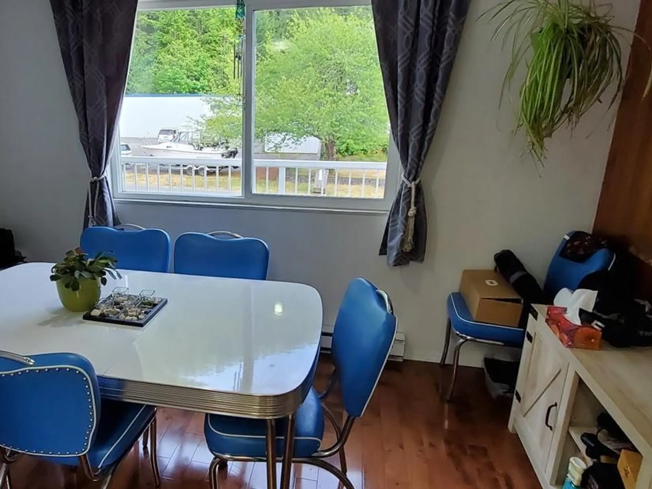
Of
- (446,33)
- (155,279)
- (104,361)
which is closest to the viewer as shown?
(104,361)

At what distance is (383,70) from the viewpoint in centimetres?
269

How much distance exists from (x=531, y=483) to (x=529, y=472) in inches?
2.8

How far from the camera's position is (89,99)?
9.00 ft

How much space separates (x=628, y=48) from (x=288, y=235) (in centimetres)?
190

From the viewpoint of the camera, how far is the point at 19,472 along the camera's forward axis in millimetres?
1844

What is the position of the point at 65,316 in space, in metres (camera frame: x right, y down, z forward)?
(-0.96, 0.27, 1.62)

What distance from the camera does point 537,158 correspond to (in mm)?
2843

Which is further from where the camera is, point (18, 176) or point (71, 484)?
point (18, 176)

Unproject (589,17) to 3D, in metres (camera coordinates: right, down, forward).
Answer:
(1.06, -0.96, 2.35)

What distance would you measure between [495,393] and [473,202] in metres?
1.03

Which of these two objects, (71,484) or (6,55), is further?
(6,55)

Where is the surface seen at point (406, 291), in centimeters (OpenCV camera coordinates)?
(42, 28, 308)

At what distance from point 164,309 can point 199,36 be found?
6.00 feet

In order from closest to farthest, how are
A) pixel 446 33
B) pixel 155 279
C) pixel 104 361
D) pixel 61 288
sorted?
pixel 104 361 → pixel 61 288 → pixel 155 279 → pixel 446 33

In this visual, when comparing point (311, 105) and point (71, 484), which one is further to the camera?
point (311, 105)

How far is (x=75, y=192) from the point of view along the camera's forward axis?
3.02 meters

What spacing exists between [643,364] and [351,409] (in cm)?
104

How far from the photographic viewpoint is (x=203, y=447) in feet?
7.10

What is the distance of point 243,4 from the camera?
2674mm

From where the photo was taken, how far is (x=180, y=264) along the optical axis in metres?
2.34

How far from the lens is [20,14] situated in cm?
272

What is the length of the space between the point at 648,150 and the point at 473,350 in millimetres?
1366
